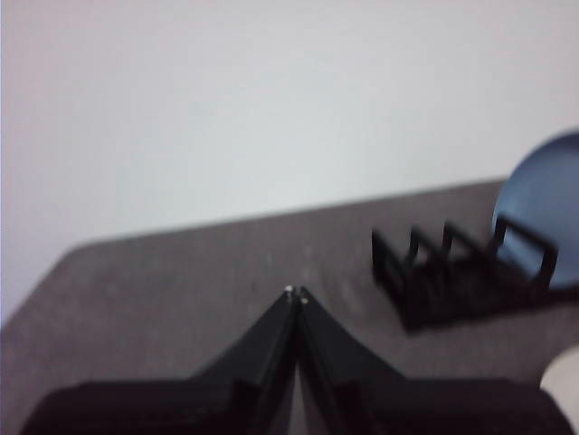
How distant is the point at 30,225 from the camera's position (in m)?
0.748

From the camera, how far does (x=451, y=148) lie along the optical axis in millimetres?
845

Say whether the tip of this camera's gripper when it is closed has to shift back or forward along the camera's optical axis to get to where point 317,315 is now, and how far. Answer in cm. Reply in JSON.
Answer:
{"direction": "back", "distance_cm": 2.3}

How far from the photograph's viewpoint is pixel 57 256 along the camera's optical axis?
77.5cm

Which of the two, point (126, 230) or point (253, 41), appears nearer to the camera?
point (253, 41)

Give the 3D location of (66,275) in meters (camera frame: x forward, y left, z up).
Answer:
(0.651, 0.362, -0.091)

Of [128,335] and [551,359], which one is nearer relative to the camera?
[551,359]

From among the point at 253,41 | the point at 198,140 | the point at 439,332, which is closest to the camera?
the point at 439,332

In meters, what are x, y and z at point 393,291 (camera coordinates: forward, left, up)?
(0.482, -0.115, -0.086)

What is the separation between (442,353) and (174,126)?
1.852 feet

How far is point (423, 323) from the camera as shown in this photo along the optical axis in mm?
447

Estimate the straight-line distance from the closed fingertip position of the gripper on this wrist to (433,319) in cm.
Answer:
35.9

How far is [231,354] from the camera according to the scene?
8.9 cm

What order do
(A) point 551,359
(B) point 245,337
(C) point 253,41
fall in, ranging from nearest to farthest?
(B) point 245,337 < (A) point 551,359 < (C) point 253,41

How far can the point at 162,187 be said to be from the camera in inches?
30.04

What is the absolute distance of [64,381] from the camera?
431 mm

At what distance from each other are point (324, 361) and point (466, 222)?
662 mm

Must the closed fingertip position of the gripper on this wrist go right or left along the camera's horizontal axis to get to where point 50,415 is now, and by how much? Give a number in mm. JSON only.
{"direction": "left", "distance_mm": 31}

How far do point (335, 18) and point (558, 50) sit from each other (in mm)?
449

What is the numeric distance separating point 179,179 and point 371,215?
0.360 metres

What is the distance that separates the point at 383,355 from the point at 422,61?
1.857 ft

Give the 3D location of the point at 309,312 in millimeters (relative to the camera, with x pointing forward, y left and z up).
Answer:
(111, -4, -25)

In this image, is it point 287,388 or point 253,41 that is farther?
point 253,41

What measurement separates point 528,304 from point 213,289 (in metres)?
0.388

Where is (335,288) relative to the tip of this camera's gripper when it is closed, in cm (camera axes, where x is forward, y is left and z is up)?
(40.9, -5.2, -6.6)

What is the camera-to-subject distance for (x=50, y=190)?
28.83 inches

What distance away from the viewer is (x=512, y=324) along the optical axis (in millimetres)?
444
